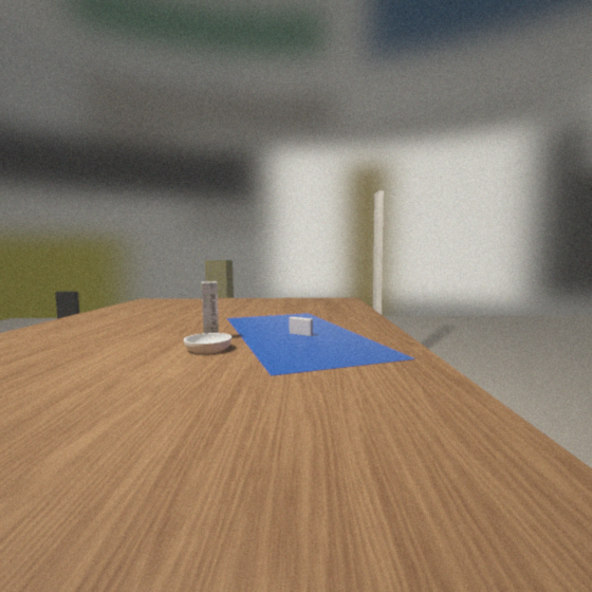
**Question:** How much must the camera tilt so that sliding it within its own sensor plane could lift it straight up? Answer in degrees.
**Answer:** 6°

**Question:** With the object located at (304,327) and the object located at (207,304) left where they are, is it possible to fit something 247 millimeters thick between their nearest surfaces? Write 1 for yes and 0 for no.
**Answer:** 0

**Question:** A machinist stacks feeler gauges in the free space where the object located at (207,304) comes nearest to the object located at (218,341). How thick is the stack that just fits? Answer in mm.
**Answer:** 27 millimeters

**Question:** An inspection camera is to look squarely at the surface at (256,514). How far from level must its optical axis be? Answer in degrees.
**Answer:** 90°

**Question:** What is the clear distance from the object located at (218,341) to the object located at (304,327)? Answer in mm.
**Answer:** 145 millimeters

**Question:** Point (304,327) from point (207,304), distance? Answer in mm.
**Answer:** 198 millimeters

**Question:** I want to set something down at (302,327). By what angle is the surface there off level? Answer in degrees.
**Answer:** 90°

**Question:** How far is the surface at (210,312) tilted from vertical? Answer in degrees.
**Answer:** 0°

